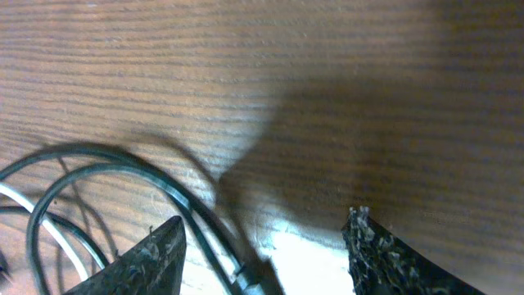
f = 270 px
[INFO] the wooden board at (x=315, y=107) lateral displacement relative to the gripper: 2 cm to the right
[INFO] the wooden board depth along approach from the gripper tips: 2 cm
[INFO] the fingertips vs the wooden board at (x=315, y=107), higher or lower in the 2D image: lower
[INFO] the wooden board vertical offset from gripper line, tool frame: 4 cm up
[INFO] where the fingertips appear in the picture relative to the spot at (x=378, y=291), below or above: above
